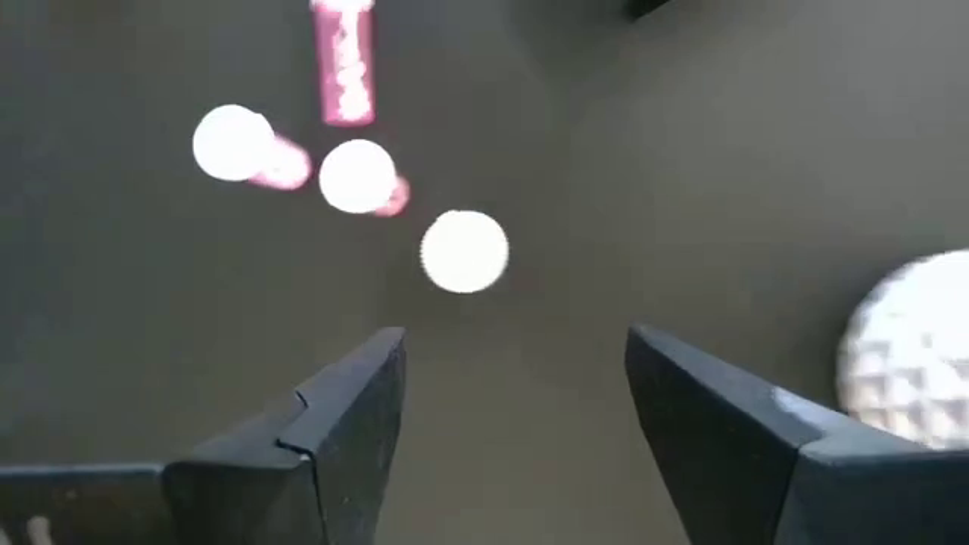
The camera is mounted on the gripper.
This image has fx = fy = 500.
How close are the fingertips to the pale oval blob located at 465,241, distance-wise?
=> 0.09m
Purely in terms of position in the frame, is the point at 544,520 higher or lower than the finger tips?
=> Lower
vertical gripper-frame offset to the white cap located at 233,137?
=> Up 0.04m
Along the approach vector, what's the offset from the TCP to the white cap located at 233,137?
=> 0.09m
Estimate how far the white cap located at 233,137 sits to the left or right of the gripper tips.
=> Left 0.10m
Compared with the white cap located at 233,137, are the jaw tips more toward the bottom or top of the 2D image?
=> Bottom
